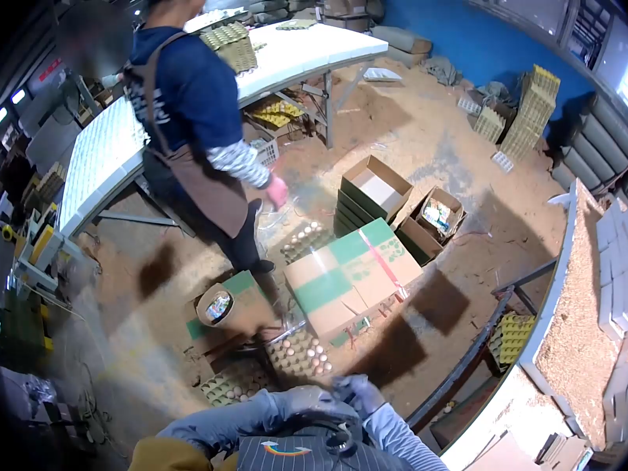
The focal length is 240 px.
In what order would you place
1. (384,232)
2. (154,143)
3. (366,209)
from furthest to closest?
(366,209) → (384,232) → (154,143)

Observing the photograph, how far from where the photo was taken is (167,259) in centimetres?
158.3

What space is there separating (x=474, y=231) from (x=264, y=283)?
1.505 metres

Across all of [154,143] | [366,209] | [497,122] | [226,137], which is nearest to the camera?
[226,137]

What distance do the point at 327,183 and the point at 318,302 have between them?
114.6 centimetres

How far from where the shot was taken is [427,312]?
1.328m

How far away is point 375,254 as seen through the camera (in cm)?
83.6

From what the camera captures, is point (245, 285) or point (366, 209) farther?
point (245, 285)

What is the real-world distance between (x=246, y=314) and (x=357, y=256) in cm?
63.6

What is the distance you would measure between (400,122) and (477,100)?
1.313 meters

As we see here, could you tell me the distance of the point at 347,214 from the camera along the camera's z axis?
112.2cm

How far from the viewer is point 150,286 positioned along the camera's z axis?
61.62 inches

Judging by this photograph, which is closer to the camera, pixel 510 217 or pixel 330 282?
pixel 330 282

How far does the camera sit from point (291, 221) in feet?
5.262

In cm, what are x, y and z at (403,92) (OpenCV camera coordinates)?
(96.8, -158.1, 218.1)

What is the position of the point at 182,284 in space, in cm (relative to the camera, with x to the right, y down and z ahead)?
(-93.6, 34.7, 150.8)

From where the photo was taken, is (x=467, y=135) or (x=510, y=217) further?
(x=467, y=135)

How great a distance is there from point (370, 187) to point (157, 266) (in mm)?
1625

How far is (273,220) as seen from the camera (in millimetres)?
1632

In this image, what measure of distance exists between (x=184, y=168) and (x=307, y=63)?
41.93 inches

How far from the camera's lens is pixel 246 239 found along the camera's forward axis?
110.3cm

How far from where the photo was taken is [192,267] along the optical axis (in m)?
1.534

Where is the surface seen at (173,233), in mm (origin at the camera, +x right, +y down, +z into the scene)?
(-1080, -15, 1628)
